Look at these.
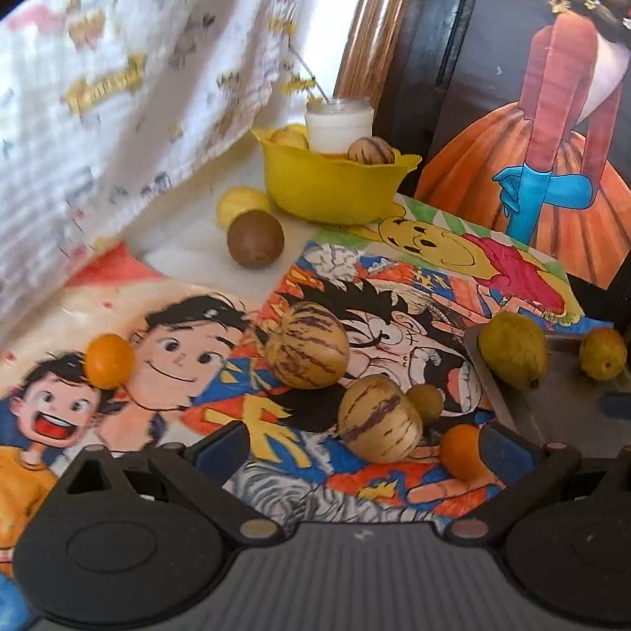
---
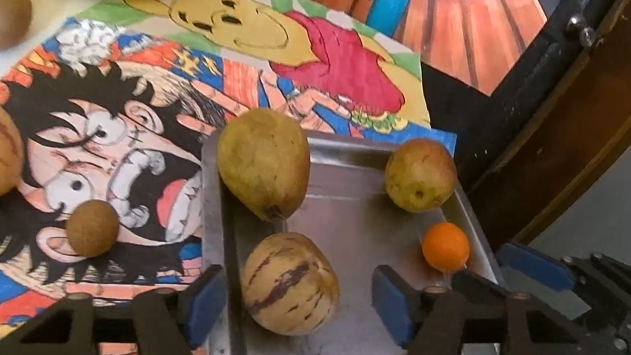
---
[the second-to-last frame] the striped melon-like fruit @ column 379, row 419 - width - 4.8 centimeters
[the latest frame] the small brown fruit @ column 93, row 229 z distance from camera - 16.6 centimeters
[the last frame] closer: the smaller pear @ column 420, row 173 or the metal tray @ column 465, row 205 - the smaller pear
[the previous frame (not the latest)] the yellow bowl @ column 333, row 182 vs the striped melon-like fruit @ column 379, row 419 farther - the yellow bowl
